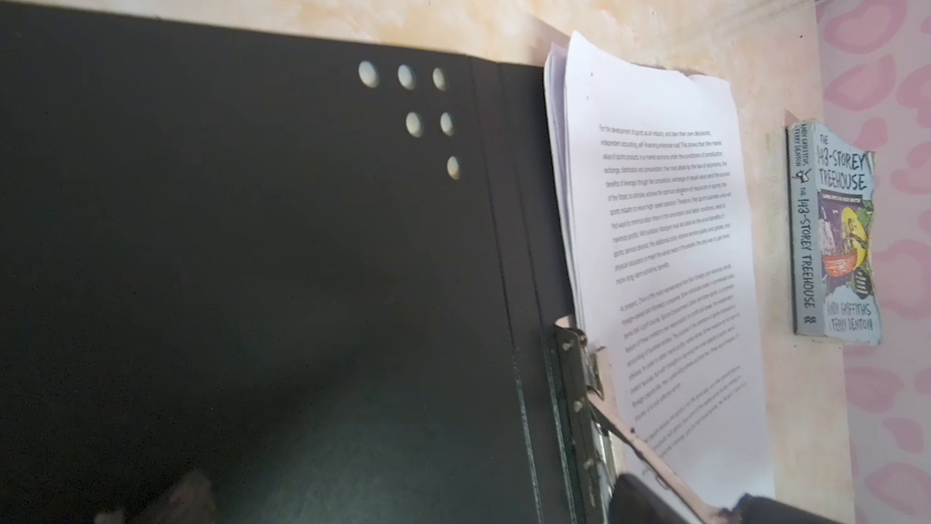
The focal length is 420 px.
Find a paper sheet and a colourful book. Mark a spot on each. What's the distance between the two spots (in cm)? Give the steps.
Paper sheet: at (646, 154), depth ≈ 23.6 cm
Colourful book: at (837, 312), depth ≈ 39.6 cm
Offset across the image ≈ 29.2 cm
Depth offset = 39.6 - 23.6 = 16.0 cm
Distance = sqrt(offset across the image^2 + depth offset^2) = sqrt(29.2^2 + 16.0^2) = 33.3 cm
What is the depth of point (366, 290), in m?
0.127
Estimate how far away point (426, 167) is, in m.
0.144
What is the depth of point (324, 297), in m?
0.119
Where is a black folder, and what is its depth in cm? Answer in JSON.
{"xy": [161, 263], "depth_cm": 9.7}
